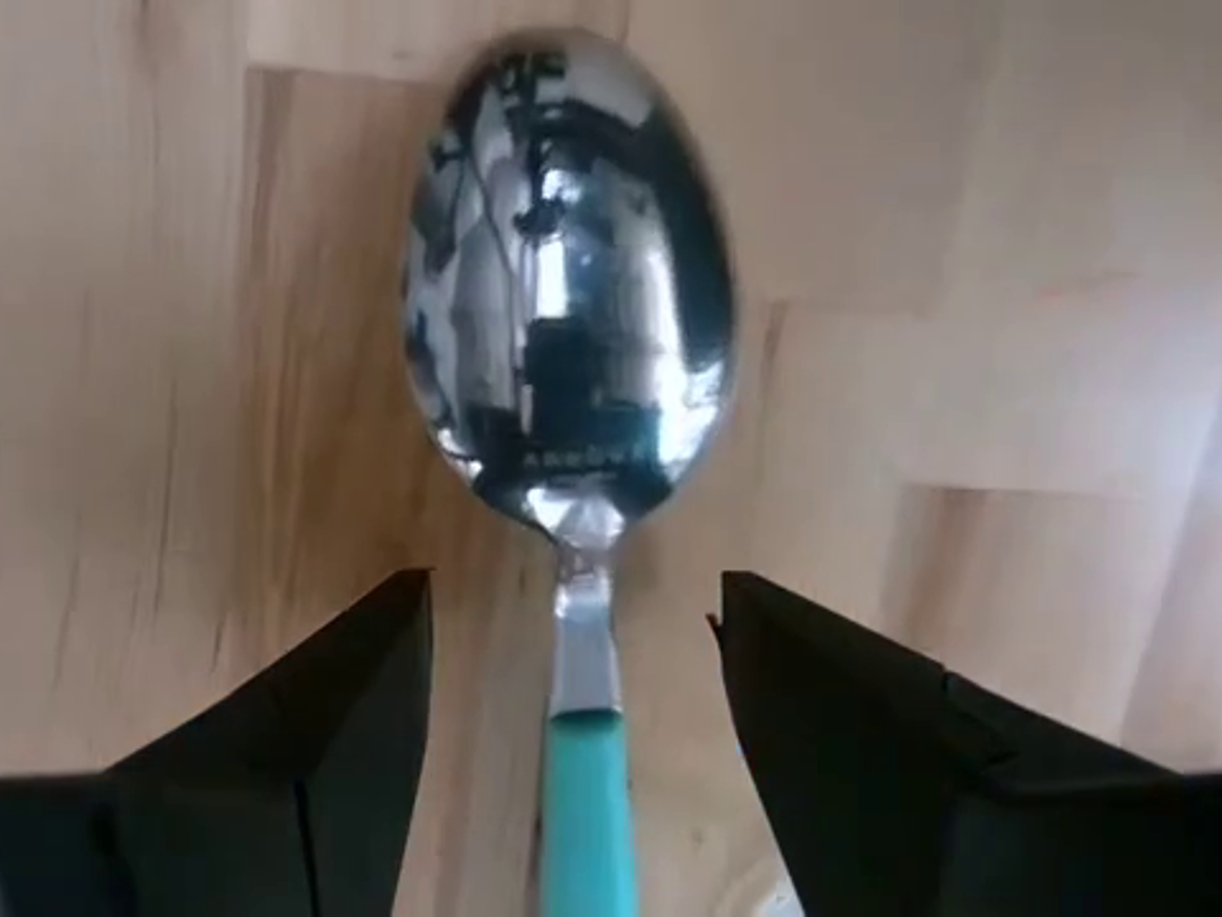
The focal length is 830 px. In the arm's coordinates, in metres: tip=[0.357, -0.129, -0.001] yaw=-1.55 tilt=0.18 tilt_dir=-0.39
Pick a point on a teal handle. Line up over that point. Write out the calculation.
Teal handle: at (586, 811)
Where the gripper would land: (587, 597)
Gap right in the picture ≈ -0.002 m
Gap up in the picture ≈ -0.023 m
Picture right, in the arm's axes = (cos(yaw), sin(yaw)) = (cos(-1.55), sin(-1.55)) = (0.021, -1.000)
Picture up, in the arm's axes = (-sin(yaw), cos(yaw)) = (1.000, 0.021)
Move = gap right · picture right + gap up · picture up = -0.002 · (0.021, -1.000) + (-0.023) · (1.000, 0.021) = (-0.023, 0.002) m
New position = tip + move = (0.357, -0.129) + (-0.023, 0.002) = (0.334, -0.127) m
Distance to move = √((-0.023)² + 0.002²) = 0.023 m
Lined up before the move (within 0.02 m)? 0.023 ≥ 0.02, so no
